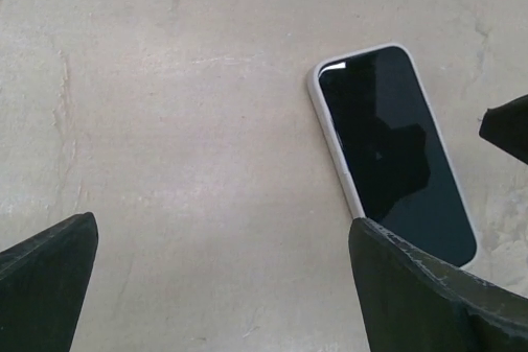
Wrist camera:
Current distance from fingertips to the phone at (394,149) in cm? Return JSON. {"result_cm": 16.6}
